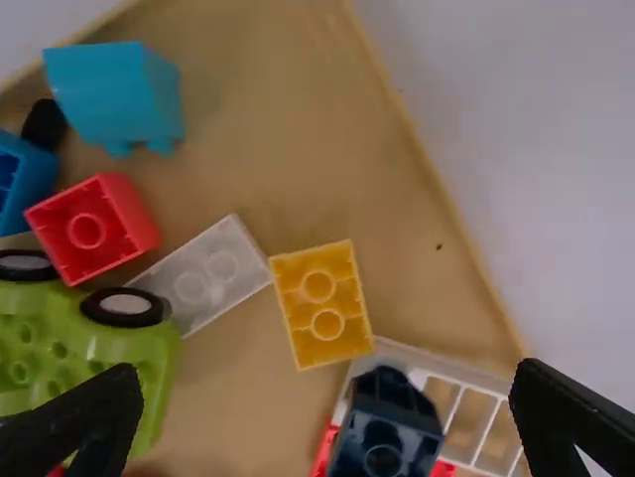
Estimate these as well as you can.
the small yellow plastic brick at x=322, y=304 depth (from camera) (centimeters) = 15
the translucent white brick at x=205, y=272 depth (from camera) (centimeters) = 16
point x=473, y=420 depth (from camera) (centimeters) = 18
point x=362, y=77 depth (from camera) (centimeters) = 15
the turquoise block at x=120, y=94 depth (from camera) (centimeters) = 13
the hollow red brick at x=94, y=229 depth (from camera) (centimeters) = 15
